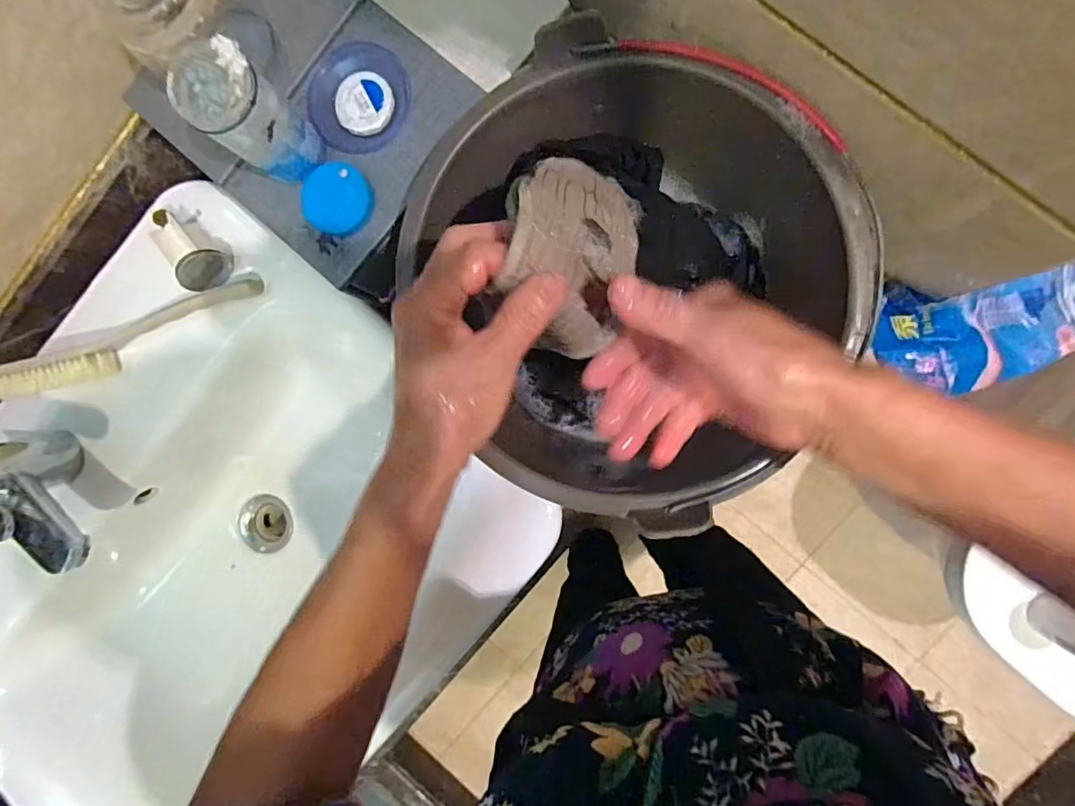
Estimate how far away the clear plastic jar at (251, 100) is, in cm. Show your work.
Edges: (183, 48), (300, 181)
Physical size ≈ 11.1 cm
Size in the image = √((300 - 183)² + (181 - 48)²) = 177 px
Focal length ≈ 530 px
Depth = focal length × physical size / size in the image = 530 × 11.1 / 177 = 33.2 cm
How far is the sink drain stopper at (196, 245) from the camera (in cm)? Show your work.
Edges: (160, 208), (208, 290)
Physical size ≈ 7.5 cm
Size in the image = √((208 - 160)² + (290 - 208)²) = 95 px
Depth = focal length × physical size / size in the image = 530 × 7.5 / 95 = 41.8 cm
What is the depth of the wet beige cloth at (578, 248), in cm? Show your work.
Edges: (571, 158), (571, 358)
Physical size ≈ 10.3 cm
Size in the image = 358 - 158 = 200 px
Depth = focal length × physical size / size in the image = 530 × 10.3 / 200 = 27.3 cm
